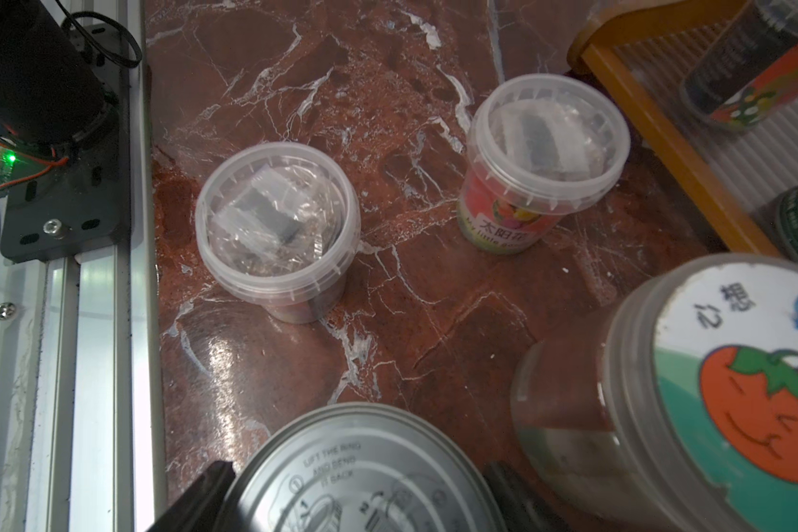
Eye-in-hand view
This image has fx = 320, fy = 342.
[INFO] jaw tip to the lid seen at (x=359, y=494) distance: 1.3 centimetres
